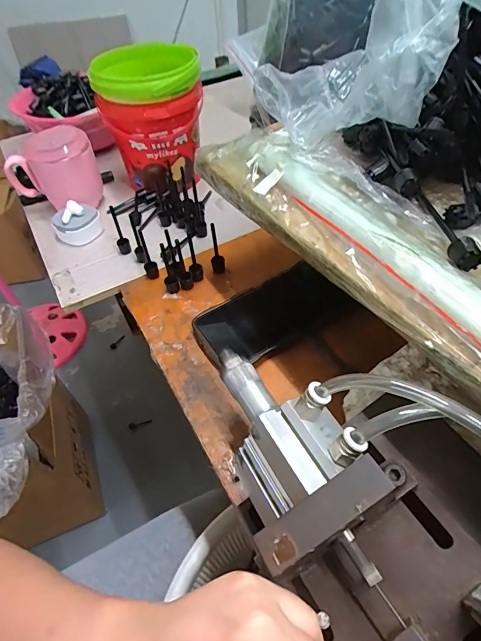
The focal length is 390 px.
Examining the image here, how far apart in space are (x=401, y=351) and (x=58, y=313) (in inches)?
50.61

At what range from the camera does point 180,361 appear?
0.368m

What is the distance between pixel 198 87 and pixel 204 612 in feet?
1.687

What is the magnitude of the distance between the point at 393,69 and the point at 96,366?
1.187 m

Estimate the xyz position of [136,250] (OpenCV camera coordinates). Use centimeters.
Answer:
(-12.4, -8.3, 46.3)

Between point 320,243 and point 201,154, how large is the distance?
16.4cm

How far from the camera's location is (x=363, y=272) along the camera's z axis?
0.772 ft

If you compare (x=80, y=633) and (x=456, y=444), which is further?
(x=456, y=444)

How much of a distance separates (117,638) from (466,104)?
1.196 ft

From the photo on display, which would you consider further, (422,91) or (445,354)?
(422,91)

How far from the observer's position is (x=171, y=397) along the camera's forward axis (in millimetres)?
1136

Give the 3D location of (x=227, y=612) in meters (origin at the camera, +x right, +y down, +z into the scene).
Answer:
(-0.005, 0.119, 0.158)

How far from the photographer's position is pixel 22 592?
0.210m

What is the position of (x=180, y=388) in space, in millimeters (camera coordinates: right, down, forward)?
(-53, 61, 347)

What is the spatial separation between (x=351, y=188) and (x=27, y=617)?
12.55 inches

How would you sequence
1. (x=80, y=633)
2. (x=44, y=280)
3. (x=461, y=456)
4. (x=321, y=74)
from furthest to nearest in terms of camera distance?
(x=44, y=280) > (x=321, y=74) > (x=461, y=456) > (x=80, y=633)

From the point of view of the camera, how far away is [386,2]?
22.6cm

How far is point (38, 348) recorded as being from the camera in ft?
2.573

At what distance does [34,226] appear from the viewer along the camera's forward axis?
51.7cm

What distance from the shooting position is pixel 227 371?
0.272 metres

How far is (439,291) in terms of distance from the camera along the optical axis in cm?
20.4

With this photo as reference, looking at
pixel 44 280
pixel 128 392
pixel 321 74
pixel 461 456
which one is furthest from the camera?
pixel 44 280

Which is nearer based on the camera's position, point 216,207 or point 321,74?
point 321,74
